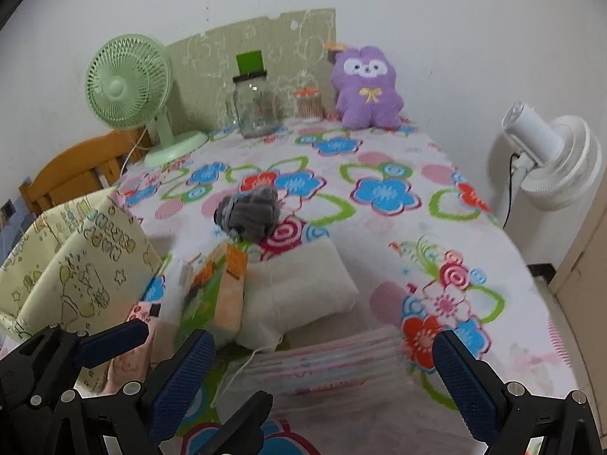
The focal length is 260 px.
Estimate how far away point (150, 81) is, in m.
0.334
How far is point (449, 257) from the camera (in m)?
0.216
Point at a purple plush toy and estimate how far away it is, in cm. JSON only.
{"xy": [364, 77], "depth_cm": 43.4}
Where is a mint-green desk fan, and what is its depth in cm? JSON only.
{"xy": [129, 81], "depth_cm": 30.9}
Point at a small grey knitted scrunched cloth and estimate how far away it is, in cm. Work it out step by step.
Location: (250, 218)
Endpoints: (242, 194), (255, 243)
Apparent size = √((255 − 242)² + (243 − 194)²) = 51 px
Physical size ≈ 5.0 cm
Depth = focal length × physical size / apparent size = 260 × 5.0 / 51 = 25.5 cm
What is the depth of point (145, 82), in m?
0.329
